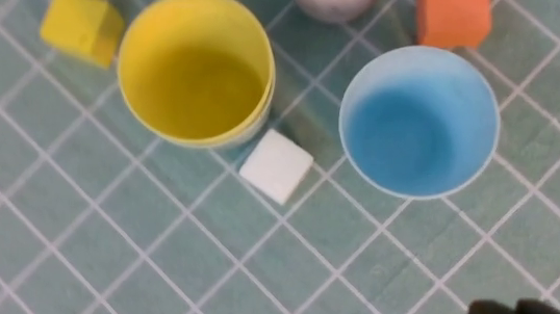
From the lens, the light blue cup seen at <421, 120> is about 39.4 centimeters away.
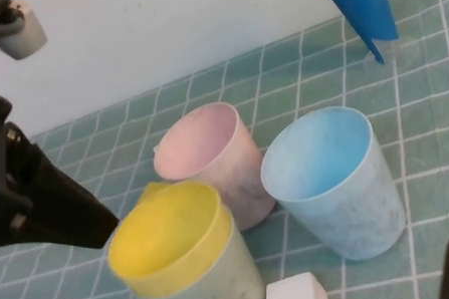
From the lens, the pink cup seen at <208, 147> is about 50.4 centimeters away.
